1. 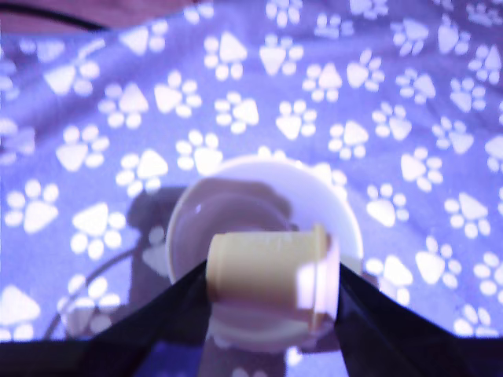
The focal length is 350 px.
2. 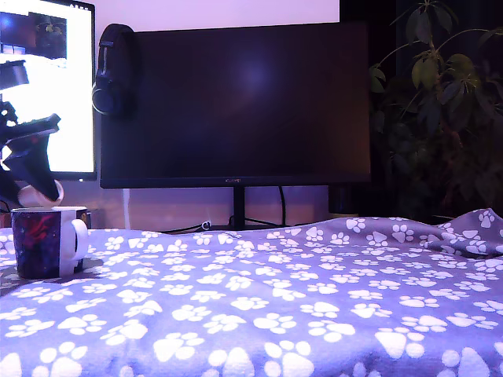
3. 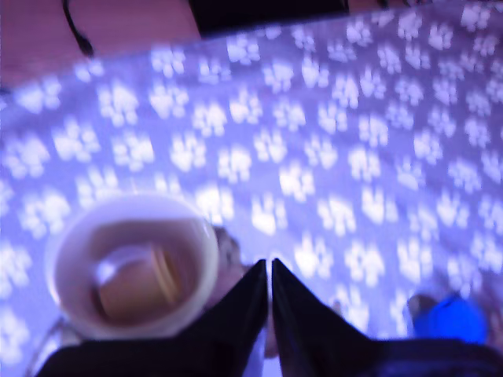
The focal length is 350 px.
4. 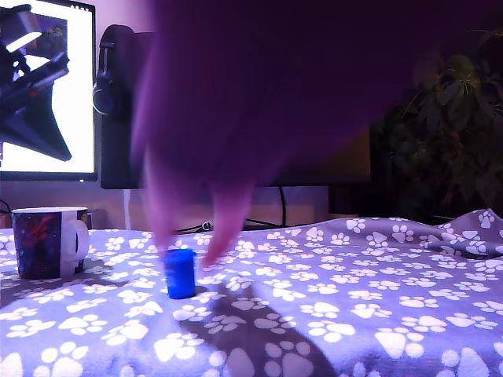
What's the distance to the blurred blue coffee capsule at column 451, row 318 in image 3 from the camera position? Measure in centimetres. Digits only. 23.9
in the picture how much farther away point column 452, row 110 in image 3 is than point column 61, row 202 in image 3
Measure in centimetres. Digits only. 12.2
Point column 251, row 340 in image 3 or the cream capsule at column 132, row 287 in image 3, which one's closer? point column 251, row 340 in image 3
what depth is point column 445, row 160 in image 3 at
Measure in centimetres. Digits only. 35.3
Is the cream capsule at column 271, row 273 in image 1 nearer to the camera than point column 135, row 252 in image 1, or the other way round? cream capsule at column 271, row 273 in image 1
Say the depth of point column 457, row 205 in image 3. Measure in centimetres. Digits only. 33.0
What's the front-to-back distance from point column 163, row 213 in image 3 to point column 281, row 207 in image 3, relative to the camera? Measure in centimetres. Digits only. 8.7
